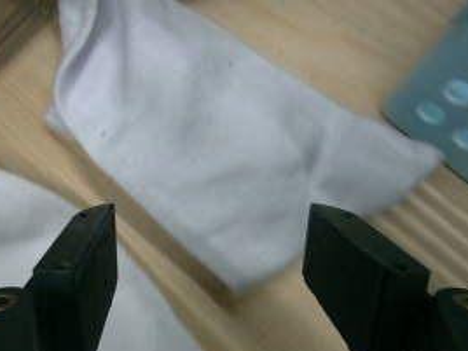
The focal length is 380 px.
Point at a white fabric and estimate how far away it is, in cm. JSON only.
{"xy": [224, 144], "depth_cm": 15.6}
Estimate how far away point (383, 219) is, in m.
0.147
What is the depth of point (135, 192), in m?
0.150
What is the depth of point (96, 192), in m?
0.156
